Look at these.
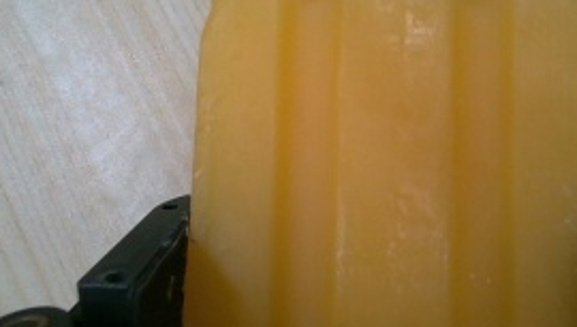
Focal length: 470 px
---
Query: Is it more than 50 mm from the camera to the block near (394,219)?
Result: Yep.
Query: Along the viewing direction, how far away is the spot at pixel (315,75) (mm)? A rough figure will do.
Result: 81
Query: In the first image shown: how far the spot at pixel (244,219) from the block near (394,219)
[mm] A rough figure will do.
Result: 25
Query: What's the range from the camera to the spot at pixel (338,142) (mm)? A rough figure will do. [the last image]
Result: 78
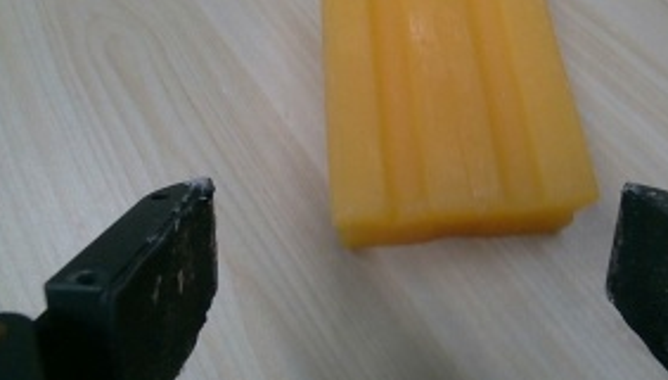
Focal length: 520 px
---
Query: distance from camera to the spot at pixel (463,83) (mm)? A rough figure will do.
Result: 148
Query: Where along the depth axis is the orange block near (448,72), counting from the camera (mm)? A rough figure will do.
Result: 150
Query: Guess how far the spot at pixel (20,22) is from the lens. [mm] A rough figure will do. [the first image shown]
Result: 126
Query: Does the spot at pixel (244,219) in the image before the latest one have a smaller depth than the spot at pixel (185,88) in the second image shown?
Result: Yep.
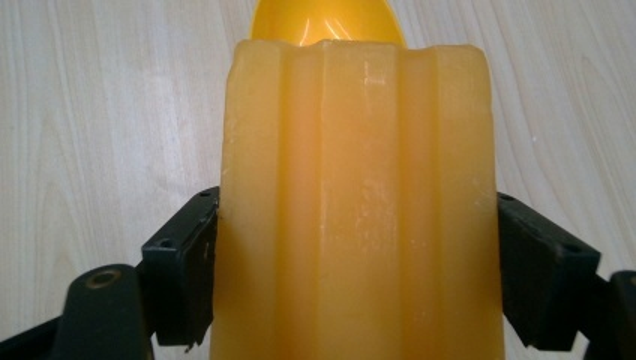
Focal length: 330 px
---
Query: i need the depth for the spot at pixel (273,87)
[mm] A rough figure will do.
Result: 81
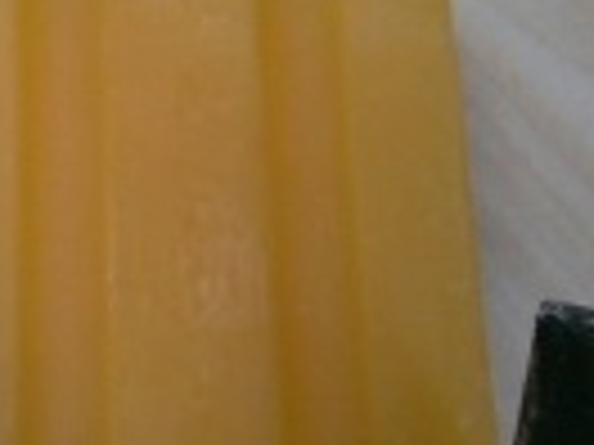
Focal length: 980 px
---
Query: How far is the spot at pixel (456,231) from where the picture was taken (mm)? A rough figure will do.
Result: 131
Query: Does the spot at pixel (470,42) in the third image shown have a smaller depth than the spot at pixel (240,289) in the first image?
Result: Nope.
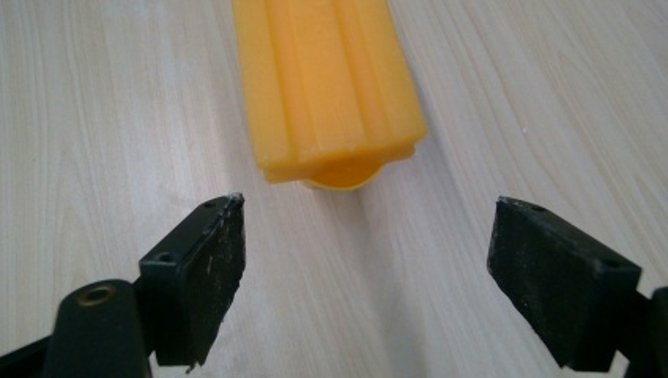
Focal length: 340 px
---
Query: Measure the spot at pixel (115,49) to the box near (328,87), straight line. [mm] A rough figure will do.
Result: 197
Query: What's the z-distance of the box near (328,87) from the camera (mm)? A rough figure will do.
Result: 143
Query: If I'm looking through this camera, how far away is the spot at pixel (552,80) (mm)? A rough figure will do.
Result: 245
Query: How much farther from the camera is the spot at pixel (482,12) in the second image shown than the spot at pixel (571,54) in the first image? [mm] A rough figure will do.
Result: 79
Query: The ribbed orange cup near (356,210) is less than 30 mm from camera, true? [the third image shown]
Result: Nope.
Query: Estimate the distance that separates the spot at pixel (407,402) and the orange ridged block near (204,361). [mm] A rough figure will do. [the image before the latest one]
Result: 24
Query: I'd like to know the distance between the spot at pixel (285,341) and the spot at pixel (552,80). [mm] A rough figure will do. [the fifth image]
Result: 253
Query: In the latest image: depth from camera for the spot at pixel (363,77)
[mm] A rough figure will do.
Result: 145
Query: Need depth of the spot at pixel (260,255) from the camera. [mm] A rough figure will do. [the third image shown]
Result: 77
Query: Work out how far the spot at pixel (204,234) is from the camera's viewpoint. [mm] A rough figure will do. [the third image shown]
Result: 73
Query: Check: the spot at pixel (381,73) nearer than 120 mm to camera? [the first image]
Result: Yep.
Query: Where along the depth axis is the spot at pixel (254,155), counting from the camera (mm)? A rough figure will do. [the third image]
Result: 79
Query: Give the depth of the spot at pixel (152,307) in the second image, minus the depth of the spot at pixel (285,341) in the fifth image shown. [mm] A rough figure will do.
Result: -125
